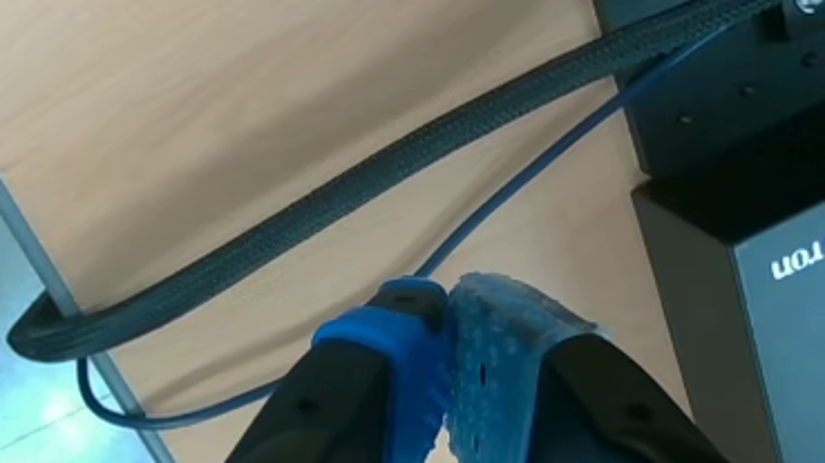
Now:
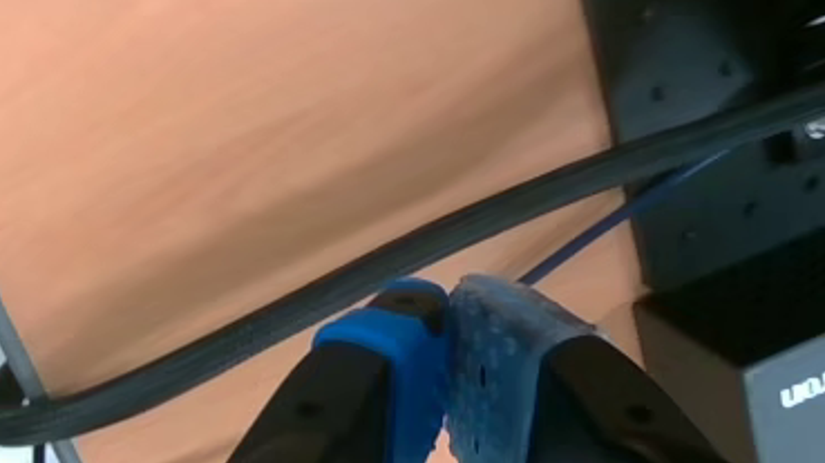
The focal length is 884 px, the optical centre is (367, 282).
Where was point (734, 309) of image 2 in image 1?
[728, 189]
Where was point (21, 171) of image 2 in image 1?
[36, 104]
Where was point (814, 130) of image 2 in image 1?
[806, 4]
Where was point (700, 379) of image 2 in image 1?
[695, 261]
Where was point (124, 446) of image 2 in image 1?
[158, 355]
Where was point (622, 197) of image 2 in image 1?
[615, 87]
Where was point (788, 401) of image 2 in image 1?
[778, 273]
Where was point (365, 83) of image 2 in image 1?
out of view
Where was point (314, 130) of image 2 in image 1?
[308, 44]
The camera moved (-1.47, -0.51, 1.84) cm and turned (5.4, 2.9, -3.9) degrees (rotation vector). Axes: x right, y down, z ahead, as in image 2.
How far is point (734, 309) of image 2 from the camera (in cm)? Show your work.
Same point in image 1: (728, 189)
Lens distortion: small
Corrected for the turn = (728, 189) rotated by (-5.4, -2.9, 3.9) degrees = (678, 296)
Disparity in x = 678 - 734 = -56 px
Pixels from centre = 678 - 367 = 311 px
Depth = (focal length * move right - pixels from centre * move ahead) / disparity = (884 * (-1.47) - 311 * 1.84) / (-56) = (-1299.48 - 572.24) / (-56) = -1871.72 / (-56) = 33.4 cm
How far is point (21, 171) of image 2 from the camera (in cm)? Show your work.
Same point in image 1: (36, 104)
Lens distortion: small
Corrected for the turn = (36, 104) rotated by (-5.4, -2.9, 3.9) degrees = (0, 163)
Disparity in x = 0 - 21 = -21 px
Pixels from centre = 0 - 367 = -367 px
Depth = (focal length * move right - pixels from centre * move ahead) / disparity = (884 * (-1.47) - (-367) * 1.84) / (-21) = (-1299.48 - (-675.28)) / (-21) = -624.2 / (-21) = 29.7 cm
